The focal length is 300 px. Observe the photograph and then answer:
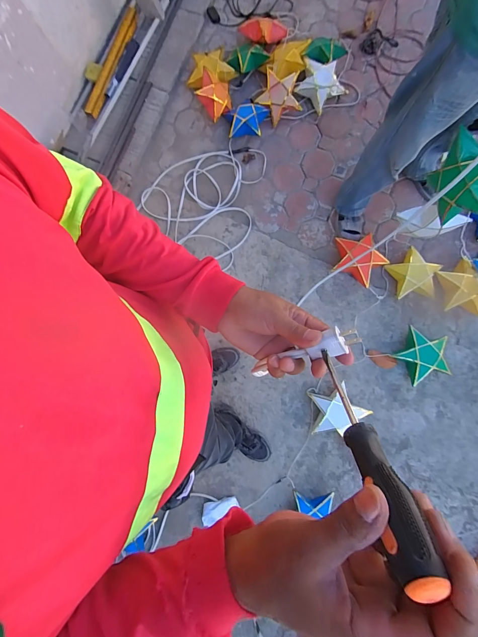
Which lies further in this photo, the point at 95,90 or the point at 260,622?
the point at 95,90

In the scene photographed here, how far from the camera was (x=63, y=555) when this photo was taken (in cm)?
18.7

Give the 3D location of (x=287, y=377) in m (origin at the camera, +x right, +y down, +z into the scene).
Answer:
(0.234, 0.285, 1.461)

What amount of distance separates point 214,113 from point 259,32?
537mm

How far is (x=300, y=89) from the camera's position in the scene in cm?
157.8

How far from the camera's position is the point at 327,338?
299mm

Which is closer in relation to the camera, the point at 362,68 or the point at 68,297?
the point at 68,297

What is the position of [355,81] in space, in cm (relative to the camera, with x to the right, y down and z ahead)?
(64.1, -130.6, 166.9)

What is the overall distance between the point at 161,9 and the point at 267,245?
1436mm

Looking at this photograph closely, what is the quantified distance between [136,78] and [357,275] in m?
1.614

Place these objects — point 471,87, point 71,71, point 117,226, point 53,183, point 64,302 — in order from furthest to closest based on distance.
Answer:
point 71,71 > point 471,87 > point 117,226 > point 53,183 > point 64,302

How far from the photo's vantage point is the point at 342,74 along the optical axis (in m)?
1.666

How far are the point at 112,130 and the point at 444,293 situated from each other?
1.873 metres

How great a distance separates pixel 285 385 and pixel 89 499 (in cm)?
130.3

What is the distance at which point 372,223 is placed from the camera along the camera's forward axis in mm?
1496

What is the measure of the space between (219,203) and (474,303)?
1.265 m

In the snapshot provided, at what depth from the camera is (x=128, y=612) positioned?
234 mm

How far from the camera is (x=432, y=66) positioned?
2.370ft

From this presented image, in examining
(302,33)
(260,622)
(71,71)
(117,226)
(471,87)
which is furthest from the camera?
(302,33)

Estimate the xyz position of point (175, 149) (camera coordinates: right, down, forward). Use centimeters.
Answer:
(-34.3, -91.2, 163.4)

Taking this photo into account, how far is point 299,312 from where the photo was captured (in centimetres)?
34.5

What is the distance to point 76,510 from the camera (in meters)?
0.198
